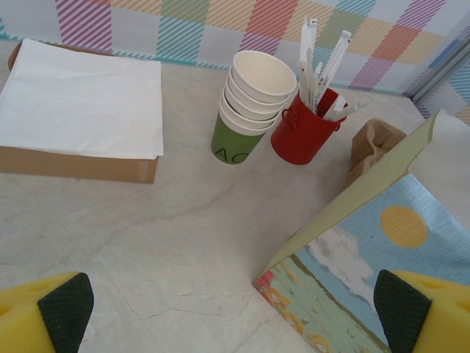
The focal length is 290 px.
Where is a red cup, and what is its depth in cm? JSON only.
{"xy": [301, 134], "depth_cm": 48.3}
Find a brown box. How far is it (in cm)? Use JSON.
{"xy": [22, 161], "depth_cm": 35.1}
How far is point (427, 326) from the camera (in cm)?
7.0
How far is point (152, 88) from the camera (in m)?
0.449
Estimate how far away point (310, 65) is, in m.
0.454
